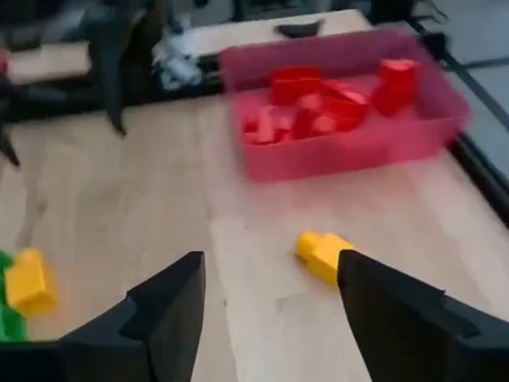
Should a planner that only sees the left half of the picture be able to grasp the red tray at (x=343, y=101)?
no
To bring the yellow block at (x=323, y=252) within the gripper's grasp, should the gripper travel toward the camera image's right side?
yes
